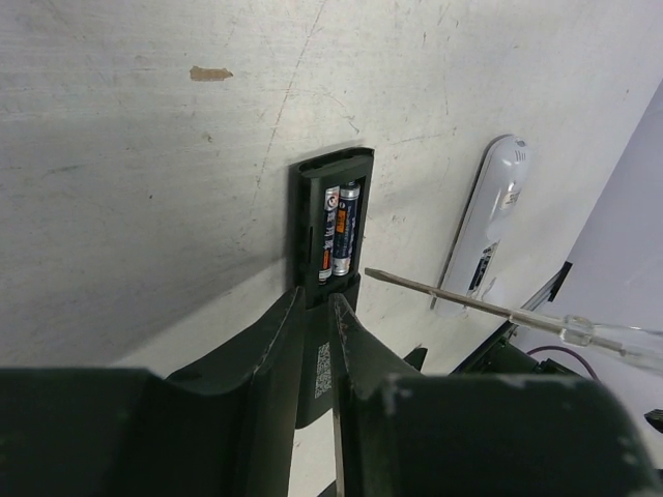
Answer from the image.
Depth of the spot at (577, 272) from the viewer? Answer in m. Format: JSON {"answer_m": 0.772}
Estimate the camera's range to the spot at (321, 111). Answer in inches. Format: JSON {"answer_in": 5.6}
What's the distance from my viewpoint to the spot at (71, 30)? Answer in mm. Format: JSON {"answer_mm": 82}
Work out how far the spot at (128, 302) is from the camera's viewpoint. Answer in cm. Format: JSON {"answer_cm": 12.2}
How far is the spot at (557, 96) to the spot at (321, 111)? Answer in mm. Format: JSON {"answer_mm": 245}
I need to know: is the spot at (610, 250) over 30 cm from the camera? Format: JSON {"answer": true}
